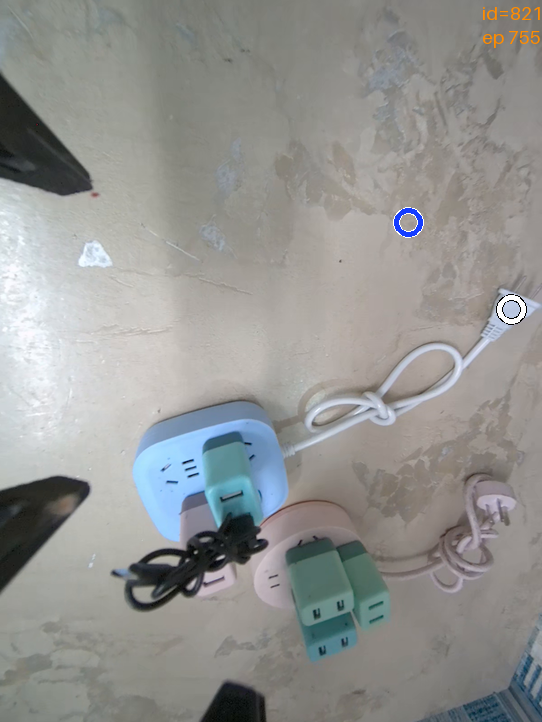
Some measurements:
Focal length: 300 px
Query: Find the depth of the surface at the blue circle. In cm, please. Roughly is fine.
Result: It's roughly 22cm from the lens.
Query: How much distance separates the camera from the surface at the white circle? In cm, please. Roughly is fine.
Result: 25cm or so.
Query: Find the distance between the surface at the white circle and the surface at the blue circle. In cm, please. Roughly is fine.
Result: The distance is about 12cm.
